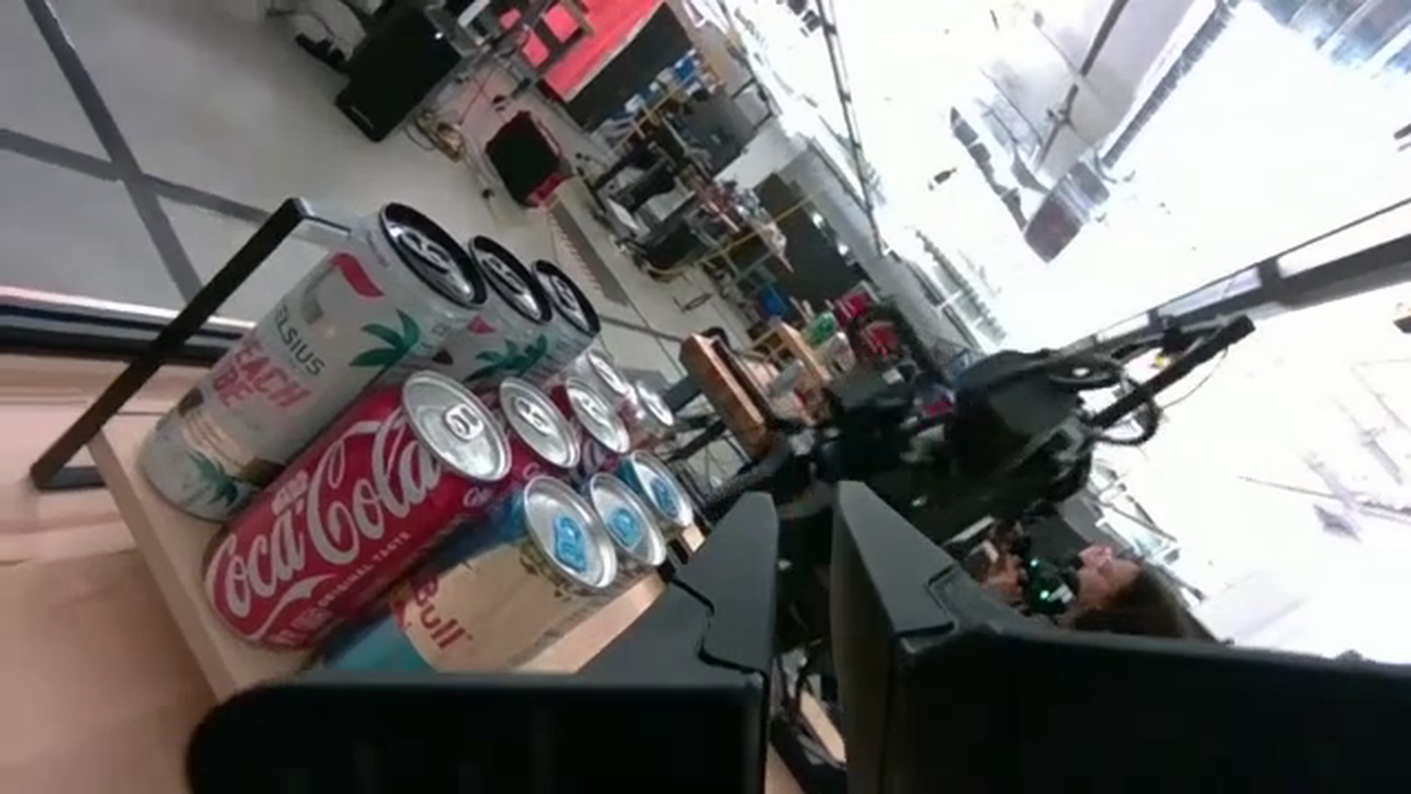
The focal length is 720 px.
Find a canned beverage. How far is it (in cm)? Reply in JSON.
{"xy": [369, 312], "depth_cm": 27.2}
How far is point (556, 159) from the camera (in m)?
4.223
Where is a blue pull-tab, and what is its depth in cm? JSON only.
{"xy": [569, 539], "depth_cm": 28.6}
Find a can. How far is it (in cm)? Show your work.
Pixel: (393, 481)
Endpoints: (216, 612), (486, 413)
Apparent size = √((486 − 216)² + (612 − 413)²) = 335 px
Actual size ≈ 13.3 cm
Depth = focal length × actual size / apparent size = 720 × 13.3 / 335 = 28.6 cm
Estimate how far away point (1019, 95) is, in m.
4.227
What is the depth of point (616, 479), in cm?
36.0
